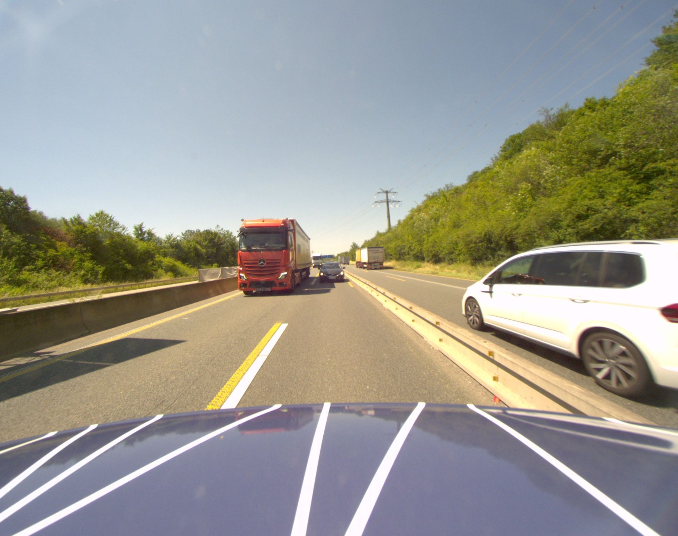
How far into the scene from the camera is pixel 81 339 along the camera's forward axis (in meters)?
6.34

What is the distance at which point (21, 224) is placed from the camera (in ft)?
102

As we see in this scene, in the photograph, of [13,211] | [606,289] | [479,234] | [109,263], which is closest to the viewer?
[606,289]

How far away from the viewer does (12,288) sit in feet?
75.3

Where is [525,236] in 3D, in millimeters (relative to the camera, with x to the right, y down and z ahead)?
(11869, -1995, 18295)

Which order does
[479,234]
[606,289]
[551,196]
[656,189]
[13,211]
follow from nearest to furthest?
1. [606,289]
2. [656,189]
3. [551,196]
4. [479,234]
5. [13,211]

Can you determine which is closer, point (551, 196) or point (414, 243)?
point (551, 196)

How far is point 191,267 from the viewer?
57.9m

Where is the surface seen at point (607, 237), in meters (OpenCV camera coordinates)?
(12.61, -1.46, 13.68)

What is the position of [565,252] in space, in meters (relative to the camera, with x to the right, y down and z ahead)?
(11.99, -0.83, 15.35)

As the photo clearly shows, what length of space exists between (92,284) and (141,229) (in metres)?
21.2

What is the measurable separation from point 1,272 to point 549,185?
45.8m

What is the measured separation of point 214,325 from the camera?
758cm

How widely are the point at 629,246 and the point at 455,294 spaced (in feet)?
25.5

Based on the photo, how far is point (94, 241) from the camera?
3533 centimetres

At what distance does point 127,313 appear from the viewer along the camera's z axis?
8.11 m

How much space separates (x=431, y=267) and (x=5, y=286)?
40.6 m

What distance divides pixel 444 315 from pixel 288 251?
25.2 ft

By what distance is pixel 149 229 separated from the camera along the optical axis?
1974 inches

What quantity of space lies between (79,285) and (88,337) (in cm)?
2903

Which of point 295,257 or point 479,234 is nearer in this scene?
point 295,257

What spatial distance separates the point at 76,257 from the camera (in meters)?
31.8

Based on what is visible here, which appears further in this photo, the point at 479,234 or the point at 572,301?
the point at 479,234
